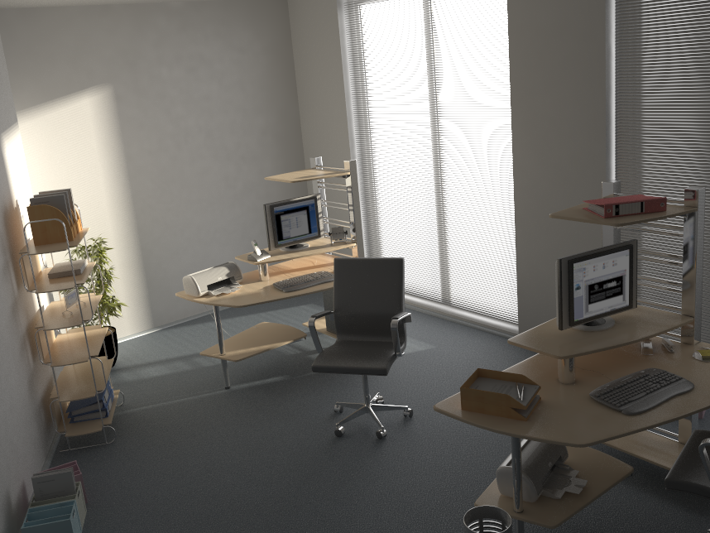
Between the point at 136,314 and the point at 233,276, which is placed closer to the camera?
the point at 233,276

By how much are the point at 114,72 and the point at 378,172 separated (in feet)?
8.38

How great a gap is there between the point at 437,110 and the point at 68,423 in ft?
12.7

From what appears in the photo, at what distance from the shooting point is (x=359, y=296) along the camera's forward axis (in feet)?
16.2

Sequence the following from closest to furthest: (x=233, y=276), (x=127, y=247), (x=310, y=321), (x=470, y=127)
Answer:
(x=310, y=321)
(x=233, y=276)
(x=470, y=127)
(x=127, y=247)

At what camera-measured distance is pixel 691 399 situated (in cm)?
336

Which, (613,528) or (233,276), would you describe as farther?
(233,276)

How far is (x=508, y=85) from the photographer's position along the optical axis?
5712 mm

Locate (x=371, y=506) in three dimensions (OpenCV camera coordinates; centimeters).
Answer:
(9, 130, 402)

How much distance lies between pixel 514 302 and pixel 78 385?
134 inches

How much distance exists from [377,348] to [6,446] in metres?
2.26

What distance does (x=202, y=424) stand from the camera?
5.09 metres

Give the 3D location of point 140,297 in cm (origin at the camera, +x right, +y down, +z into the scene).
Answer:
(-202, 29, 688)

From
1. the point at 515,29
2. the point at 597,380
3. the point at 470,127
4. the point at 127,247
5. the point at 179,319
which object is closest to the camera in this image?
the point at 597,380

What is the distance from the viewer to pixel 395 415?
4.98 meters

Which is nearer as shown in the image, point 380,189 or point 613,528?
point 613,528

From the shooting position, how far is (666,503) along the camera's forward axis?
384 centimetres

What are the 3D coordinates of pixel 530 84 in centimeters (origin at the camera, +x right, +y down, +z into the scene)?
(127, -133, 533)

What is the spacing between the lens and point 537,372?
3.76m

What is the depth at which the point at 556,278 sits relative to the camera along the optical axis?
145 inches

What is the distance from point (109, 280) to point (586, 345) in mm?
4143

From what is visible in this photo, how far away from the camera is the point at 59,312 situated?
16.2ft

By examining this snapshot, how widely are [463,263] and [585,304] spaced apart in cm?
269
